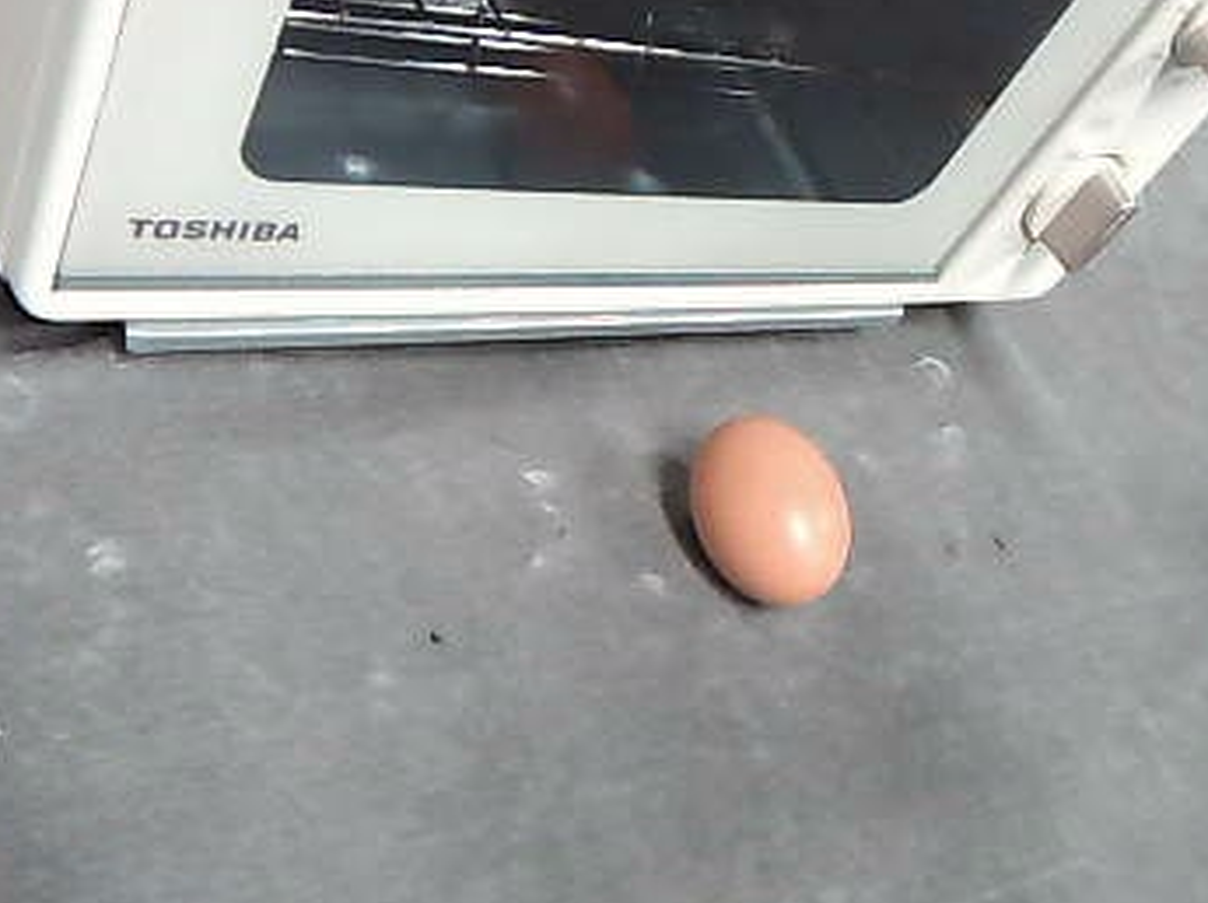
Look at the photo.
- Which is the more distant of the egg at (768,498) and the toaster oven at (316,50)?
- Probably the egg.
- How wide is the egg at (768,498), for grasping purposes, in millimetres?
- Just about 46 mm.
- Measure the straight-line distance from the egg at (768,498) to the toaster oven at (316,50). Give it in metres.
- About 0.173 m, straight-line.
